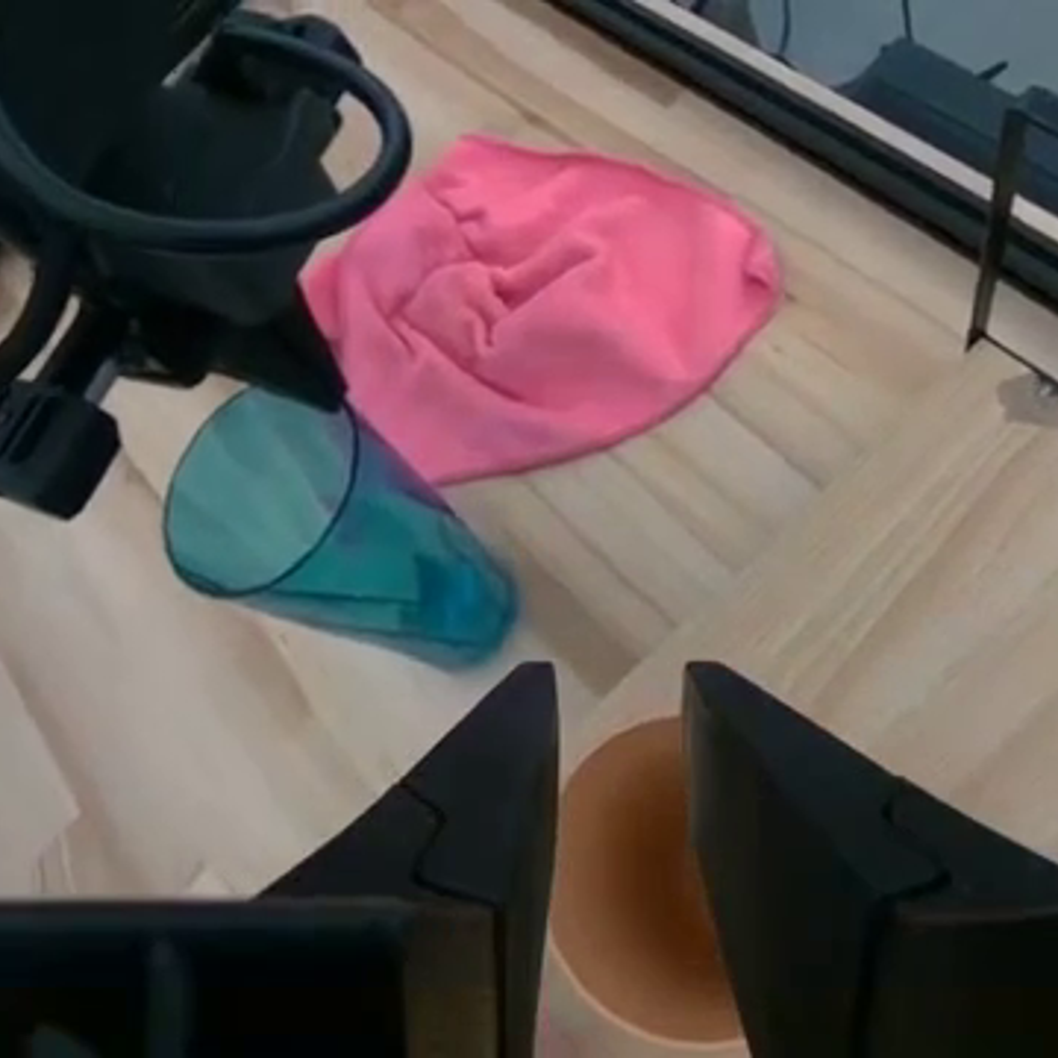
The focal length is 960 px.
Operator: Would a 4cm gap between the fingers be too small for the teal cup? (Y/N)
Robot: Y.
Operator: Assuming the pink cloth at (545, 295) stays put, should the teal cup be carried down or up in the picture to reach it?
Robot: up
